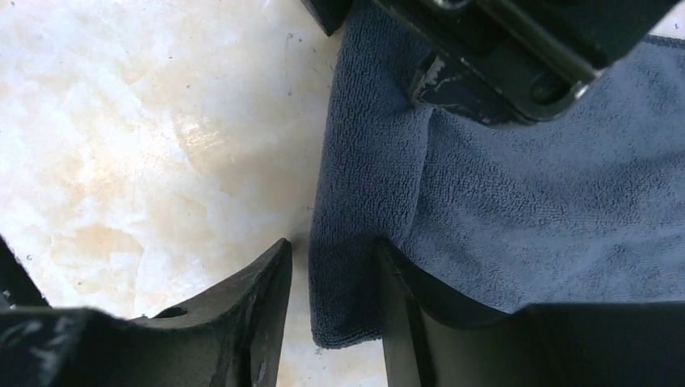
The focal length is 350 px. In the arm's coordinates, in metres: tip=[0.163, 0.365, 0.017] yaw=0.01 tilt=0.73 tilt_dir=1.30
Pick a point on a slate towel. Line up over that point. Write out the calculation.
Slate towel: pixel (534, 213)
Spot straight below the gripper: (333, 243)
Gap right in the image: about 0.092 m
Gap up in the image: about 0.011 m
Image right, in the arm's axes = (cos(yaw), sin(yaw)) = (cos(0.01), sin(0.01)) = (1.000, 0.010)
Image up, in the arm's axes = (-sin(yaw), cos(yaw)) = (-0.010, 1.000)
Move = gap right * image right + gap up * image up = 0.092 * (1.000, 0.010) + 0.011 * (-0.010, 1.000) = (0.092, 0.012) m
New position = tip + move = (0.163, 0.365) + (0.092, 0.012) = (0.255, 0.377) m
Length of the move = sqrt(0.092^2 + 0.012^2) = 0.093 m
Already lined up (within 0.02 m)? 0.093 >= 0.02, so no
